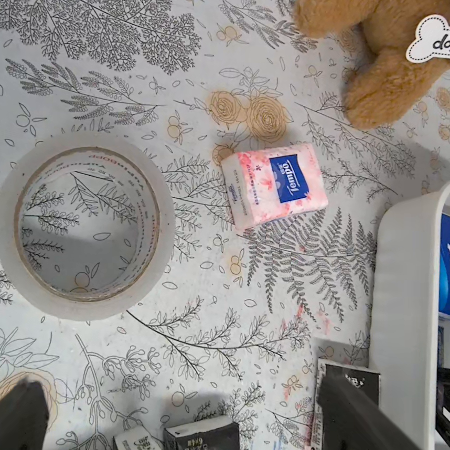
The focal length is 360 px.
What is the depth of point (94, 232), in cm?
23.9
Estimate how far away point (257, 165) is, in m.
0.26
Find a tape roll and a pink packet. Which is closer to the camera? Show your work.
Tape roll: pixel (83, 206), depth ~ 23.9 cm
Pink packet: pixel (272, 177), depth ~ 26.3 cm
Comparison: 23.9 < 26.3
Closer: tape roll
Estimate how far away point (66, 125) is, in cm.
24.3
